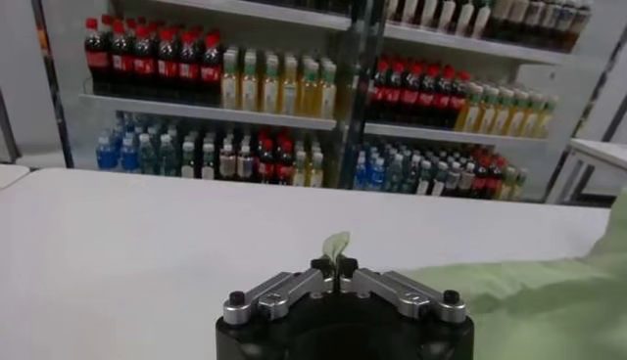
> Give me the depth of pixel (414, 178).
1.42 m
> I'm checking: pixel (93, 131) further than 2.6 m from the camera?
no
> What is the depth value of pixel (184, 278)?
0.35 m
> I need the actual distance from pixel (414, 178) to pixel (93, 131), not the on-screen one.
1.31 m
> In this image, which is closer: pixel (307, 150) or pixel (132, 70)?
pixel (132, 70)
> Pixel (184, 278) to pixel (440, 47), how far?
1.53 m
